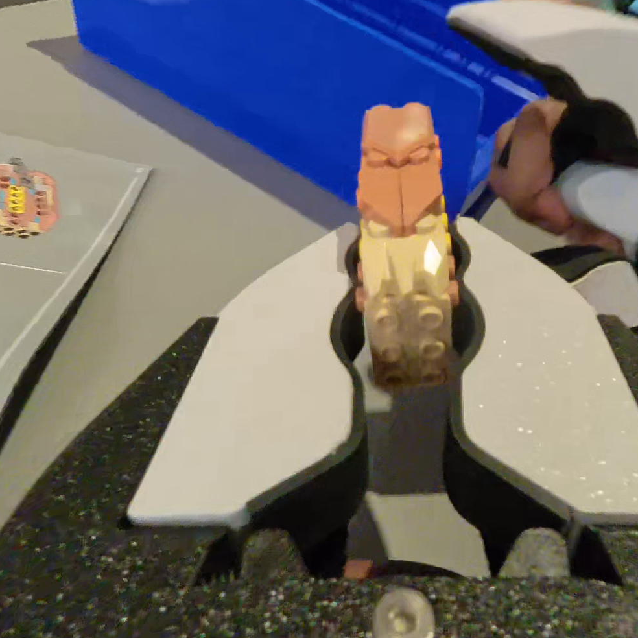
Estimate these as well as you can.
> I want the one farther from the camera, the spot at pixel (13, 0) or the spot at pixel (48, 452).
The spot at pixel (13, 0).
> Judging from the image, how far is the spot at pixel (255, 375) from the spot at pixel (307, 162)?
0.250 m.
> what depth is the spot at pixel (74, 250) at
0.236 m.
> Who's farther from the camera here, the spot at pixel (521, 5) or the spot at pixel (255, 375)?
The spot at pixel (521, 5).
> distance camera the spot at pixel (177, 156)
0.309 m.
